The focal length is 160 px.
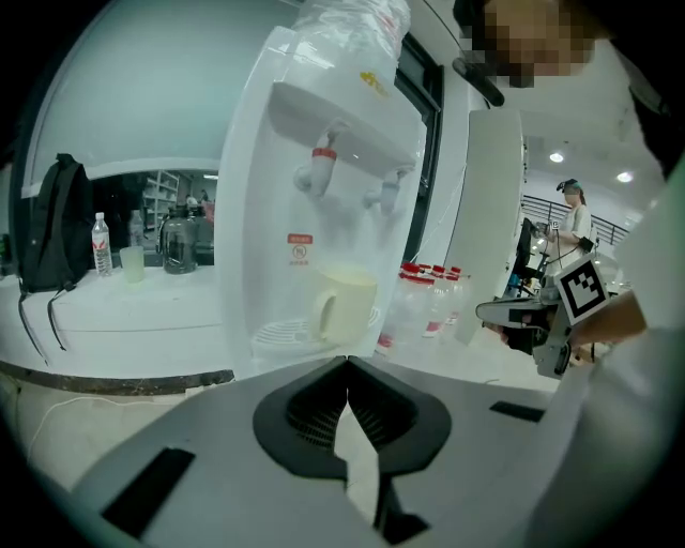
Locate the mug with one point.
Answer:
[343, 305]

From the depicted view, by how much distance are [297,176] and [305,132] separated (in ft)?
0.177

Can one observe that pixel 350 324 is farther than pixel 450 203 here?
No

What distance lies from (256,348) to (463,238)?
1336 mm

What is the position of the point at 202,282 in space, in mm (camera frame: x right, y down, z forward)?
(-427, 21, 395)

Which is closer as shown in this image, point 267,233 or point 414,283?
point 267,233

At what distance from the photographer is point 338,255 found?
0.246 meters

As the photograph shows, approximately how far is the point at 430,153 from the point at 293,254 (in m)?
1.579

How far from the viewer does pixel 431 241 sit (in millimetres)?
1218

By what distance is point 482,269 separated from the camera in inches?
36.06

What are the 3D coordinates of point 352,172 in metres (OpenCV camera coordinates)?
(0.011, -0.148, 0.212)

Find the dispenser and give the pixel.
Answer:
(310, 182)

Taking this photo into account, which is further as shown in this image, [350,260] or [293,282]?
[350,260]

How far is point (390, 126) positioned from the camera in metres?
0.176

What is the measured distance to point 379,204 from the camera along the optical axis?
26.0cm

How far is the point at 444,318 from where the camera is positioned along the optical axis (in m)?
0.792

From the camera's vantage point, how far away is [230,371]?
1.456 ft

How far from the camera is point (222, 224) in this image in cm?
12.1

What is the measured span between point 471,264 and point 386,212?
3.688ft

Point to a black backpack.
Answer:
[59, 230]
